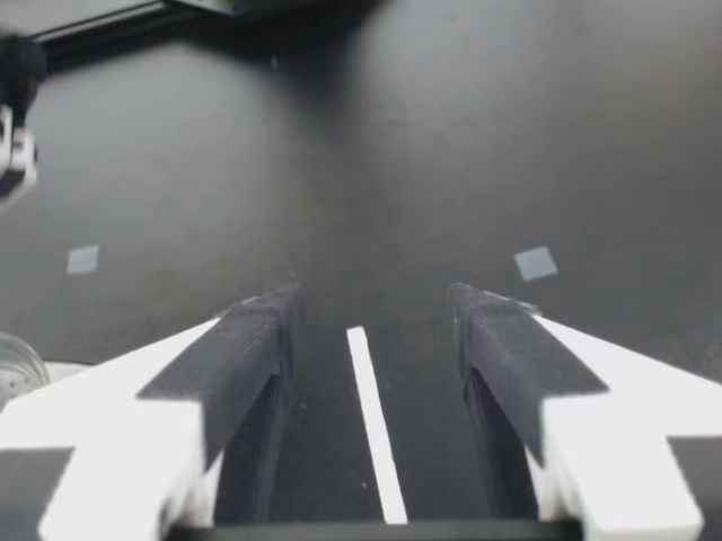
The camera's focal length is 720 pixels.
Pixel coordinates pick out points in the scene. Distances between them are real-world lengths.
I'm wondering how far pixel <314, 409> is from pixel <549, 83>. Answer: 10.2 inches
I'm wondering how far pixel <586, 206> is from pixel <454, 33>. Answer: 7.1 inches
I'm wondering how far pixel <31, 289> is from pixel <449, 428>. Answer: 10.7 inches
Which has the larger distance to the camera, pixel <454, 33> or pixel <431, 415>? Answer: Pixel <454, 33>
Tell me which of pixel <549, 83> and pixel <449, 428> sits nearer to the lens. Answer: Pixel <449, 428>
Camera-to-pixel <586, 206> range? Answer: 15.8 inches
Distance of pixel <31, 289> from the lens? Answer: 17.2 inches
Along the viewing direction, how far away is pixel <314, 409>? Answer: 14.2 inches
